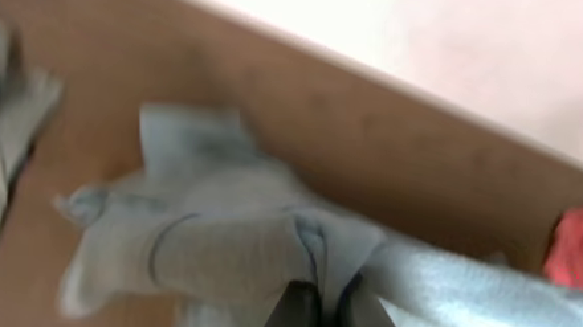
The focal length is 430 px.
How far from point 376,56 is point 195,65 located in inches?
11.59

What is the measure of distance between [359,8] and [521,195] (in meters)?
0.471

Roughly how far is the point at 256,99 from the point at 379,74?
0.796 feet

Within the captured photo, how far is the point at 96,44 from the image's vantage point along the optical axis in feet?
1.830

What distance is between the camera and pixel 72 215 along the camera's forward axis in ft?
1.564

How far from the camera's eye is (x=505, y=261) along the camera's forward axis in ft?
2.299

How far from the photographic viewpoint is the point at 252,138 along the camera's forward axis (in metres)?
0.598

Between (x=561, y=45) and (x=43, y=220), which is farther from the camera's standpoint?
(x=561, y=45)

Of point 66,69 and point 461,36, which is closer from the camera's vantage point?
point 66,69

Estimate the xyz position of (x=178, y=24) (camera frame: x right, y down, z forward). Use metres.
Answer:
(-0.161, -0.200, 0.619)

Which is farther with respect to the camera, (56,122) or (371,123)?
(371,123)

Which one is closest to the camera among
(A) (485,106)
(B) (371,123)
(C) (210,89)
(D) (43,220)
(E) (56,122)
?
(D) (43,220)

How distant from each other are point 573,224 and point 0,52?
0.928m

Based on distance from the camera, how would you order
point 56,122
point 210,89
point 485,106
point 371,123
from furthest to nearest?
1. point 485,106
2. point 371,123
3. point 210,89
4. point 56,122

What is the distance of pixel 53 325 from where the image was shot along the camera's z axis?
1.434 ft

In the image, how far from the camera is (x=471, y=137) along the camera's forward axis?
0.784 meters

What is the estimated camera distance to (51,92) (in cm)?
50.3

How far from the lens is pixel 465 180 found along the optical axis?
28.93 inches

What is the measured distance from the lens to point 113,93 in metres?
0.544

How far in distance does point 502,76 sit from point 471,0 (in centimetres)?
18.3

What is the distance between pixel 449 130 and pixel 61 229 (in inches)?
24.42

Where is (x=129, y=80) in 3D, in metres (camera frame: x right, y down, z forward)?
(-0.204, -0.107, 0.558)

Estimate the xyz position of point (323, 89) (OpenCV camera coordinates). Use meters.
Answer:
(0.053, -0.119, 0.683)
